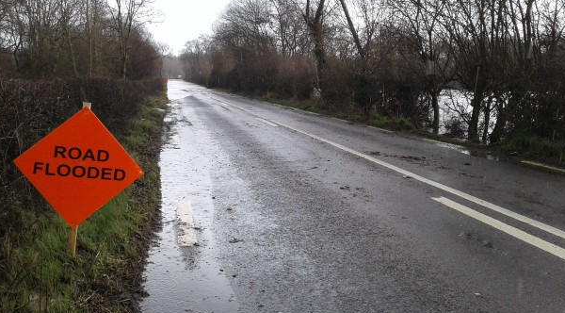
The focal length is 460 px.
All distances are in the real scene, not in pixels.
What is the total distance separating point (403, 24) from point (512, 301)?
14.8 m

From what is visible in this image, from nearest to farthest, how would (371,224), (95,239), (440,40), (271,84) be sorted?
(95,239) < (371,224) < (440,40) < (271,84)

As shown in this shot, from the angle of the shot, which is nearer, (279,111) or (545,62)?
(545,62)

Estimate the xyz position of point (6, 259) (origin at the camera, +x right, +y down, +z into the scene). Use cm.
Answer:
(-207, 77, 337)

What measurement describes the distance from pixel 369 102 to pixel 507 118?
309 inches

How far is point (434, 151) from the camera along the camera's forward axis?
1058cm

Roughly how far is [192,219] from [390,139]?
829cm

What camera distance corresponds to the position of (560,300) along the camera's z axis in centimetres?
346

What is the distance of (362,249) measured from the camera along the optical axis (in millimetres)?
4512

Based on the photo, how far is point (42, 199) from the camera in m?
4.74

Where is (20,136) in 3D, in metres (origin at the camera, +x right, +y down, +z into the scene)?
(-2.57, -0.20, 4.41)

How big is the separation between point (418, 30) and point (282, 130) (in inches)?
252

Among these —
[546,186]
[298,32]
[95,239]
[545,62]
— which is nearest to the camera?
[95,239]

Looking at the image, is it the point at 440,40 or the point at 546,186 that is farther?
the point at 440,40

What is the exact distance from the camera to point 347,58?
2046cm

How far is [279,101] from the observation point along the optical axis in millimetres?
30054

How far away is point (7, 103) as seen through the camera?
4144mm

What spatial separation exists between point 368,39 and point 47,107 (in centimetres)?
1641

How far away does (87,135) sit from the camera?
147 inches

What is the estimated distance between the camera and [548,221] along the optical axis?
5.35 metres

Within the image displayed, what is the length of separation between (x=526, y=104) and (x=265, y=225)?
7883 mm

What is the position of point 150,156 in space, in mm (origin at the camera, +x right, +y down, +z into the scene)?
(-2815, -9, 9636)

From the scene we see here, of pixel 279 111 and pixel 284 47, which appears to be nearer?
pixel 279 111
